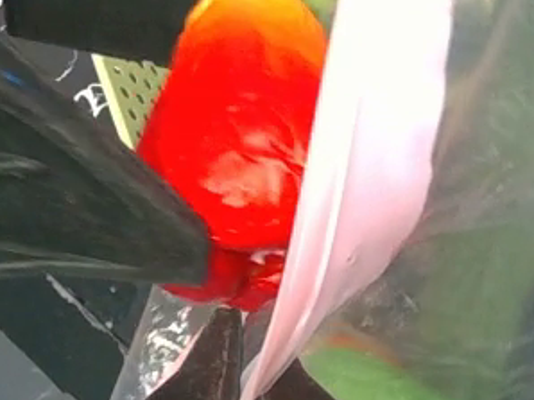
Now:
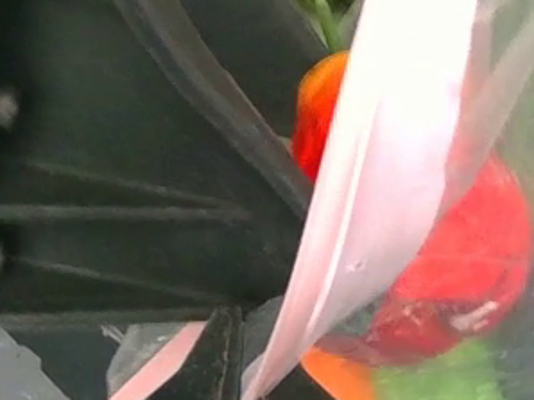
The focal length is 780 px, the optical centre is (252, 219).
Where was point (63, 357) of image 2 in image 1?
out of view
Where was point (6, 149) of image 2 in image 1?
moved
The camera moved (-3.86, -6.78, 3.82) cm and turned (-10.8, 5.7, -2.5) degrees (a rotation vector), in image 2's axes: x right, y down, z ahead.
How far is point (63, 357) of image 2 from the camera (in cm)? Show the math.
Same point in image 1: out of view, so can't triangulate
Depth ≈ 48.2 cm
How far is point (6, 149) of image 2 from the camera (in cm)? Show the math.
Same point in image 1: it moved, so can't triangulate
Depth ≈ 12.6 cm
